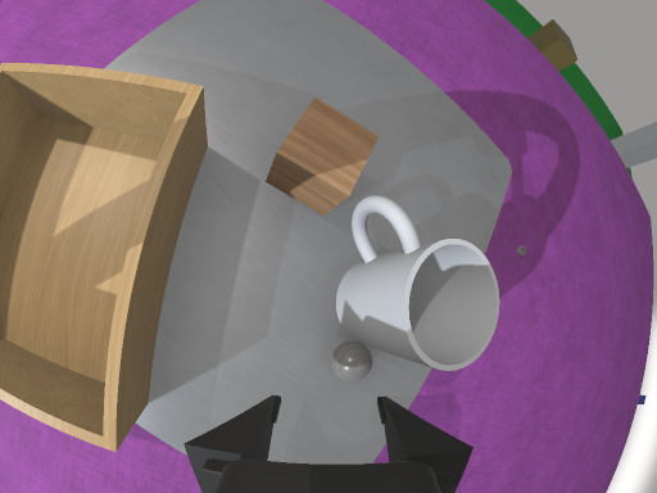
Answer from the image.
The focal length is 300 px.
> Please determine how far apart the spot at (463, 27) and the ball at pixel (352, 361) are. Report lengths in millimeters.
462
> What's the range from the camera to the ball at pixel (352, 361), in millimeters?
180
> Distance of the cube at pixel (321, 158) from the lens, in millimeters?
169
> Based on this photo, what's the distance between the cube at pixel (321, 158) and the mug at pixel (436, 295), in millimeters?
121
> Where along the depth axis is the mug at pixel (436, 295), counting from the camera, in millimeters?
201
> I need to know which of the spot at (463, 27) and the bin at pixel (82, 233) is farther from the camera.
spot at (463, 27)
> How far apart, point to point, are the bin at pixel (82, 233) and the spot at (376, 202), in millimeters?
192
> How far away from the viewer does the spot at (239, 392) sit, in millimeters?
179
